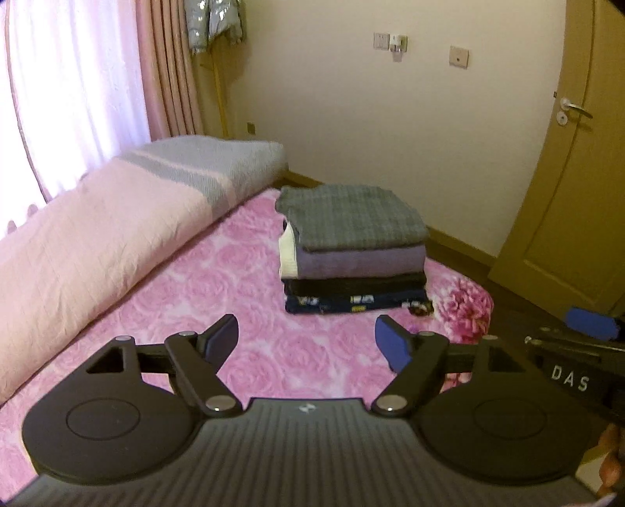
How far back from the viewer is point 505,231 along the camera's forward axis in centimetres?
122.7

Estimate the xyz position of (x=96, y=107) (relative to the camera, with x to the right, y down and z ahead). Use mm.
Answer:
(-1145, -782, 1140)

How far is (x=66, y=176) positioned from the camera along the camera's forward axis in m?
1.18

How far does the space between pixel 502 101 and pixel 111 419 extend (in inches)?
55.69

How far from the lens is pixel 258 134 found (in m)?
1.93

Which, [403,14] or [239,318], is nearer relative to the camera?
[239,318]

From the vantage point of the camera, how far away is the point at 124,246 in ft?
2.07

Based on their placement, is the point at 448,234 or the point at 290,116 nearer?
the point at 448,234

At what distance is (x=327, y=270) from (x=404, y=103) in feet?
3.64

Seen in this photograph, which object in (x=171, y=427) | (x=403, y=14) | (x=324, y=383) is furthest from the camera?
(x=403, y=14)

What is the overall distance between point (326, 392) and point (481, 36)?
137.9 cm

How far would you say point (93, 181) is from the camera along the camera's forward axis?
895mm

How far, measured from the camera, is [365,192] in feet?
2.01

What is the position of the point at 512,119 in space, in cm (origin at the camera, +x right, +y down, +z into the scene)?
(88.2, -56.8, 94.3)

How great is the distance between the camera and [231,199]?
0.82 metres

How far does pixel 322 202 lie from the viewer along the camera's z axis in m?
0.58

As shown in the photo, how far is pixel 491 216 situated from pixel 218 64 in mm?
1890

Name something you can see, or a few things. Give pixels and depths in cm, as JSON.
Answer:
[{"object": "curtains", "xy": [168, 66], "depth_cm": 133.8}, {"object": "pink rose-patterned bedspread", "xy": [234, 289], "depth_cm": 65.4}]
